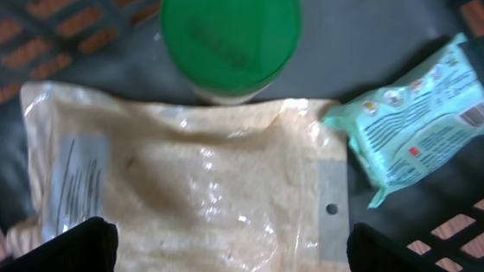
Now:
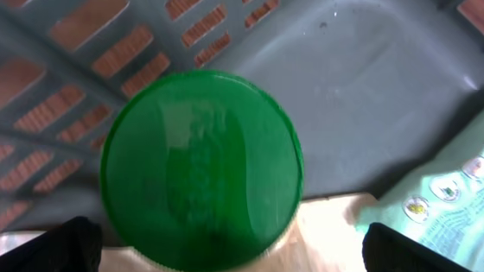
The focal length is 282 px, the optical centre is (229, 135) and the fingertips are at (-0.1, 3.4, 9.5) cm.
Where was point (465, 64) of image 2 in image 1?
[432, 15]
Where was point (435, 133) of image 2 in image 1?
[397, 66]
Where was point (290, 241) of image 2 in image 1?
[274, 123]
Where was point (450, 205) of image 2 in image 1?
[393, 107]
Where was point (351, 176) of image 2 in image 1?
[328, 89]
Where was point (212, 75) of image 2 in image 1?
out of view
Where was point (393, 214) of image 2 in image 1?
[353, 108]
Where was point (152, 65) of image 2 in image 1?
out of view
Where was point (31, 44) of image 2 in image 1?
out of view
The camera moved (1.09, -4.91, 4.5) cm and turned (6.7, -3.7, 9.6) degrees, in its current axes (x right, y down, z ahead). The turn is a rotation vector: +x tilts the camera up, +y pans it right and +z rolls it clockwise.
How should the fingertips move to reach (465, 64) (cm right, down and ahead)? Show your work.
In image 1: (432, 15)
Lens distortion: small
With the camera's turn undone = (432, 15) rotated by (-6.7, 3.7, -9.6) degrees = (429, 15)
Parallax in y = 15 - 64 = -49 px
Pixels from centre = 15 - 135 = -120 px
Depth = (focal length * move down - pixels from centre * move ahead) / parallax = (282 * (-4.91) - (-120) * 4.5) / (-49) = (-1384.62 - (-540)) / (-49) = -844.62 / (-49) = 17.2 cm
Right of the camera ≈ 14.7 cm
Down from the camera ≈ -4.4 cm
From the fingertips = (right, down, depth) - fingertips = (14.7, -4.4, 17.2) - (-0.1, 3.4, 9.5) = (14.8, -7.8, 7.7) cm
Is that point where the fingertips would close? no
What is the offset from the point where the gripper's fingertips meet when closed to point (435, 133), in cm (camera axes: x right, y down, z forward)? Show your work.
In image 1: (397, 66)
Lens distortion: small
With the camera's turn undone = (397, 66) rotated by (-6.7, 3.7, -9.6) degrees = (406, 69)
Parallax in y = 69 - 133 = -64 px
Pixels from centre = 69 - 135 = -66 px
Depth = (focal length * move down - pixels from centre * move ahead) / parallax = (282 * (-4.91) - (-66) * 4.5) / (-64) = (-1384.62 - (-297)) / (-64) = -1087.62 / (-64) = 17.0 cm
Right of the camera ≈ 12.6 cm
Down from the camera ≈ -0.1 cm
From the fingertips = (right, down, depth) - fingertips = (12.6, -0.1, 17.0) - (-0.1, 3.4, 9.5) = (12.7, -3.5, 7.5) cm
Is that point where the fingertips would close? no
